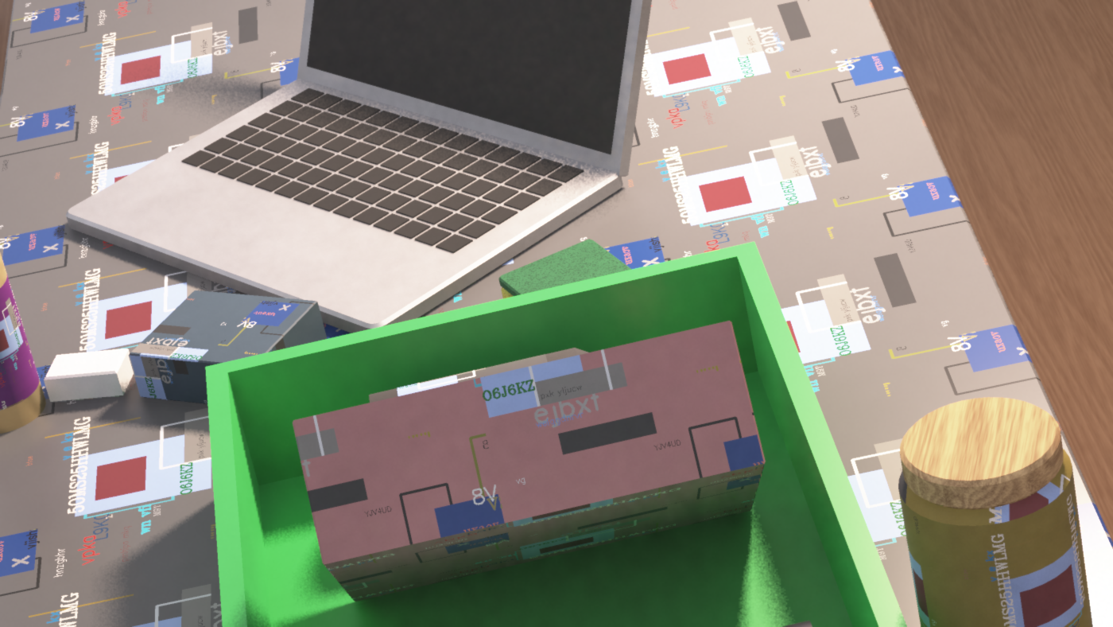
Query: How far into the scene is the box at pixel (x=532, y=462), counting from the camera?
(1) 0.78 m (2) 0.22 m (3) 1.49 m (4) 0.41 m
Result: 3
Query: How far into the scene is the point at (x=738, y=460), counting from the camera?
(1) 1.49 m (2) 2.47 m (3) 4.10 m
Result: 1
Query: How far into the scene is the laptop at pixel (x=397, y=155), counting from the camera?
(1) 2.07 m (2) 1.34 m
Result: 1
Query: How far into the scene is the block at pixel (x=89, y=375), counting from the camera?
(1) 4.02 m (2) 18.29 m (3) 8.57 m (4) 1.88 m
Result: 4
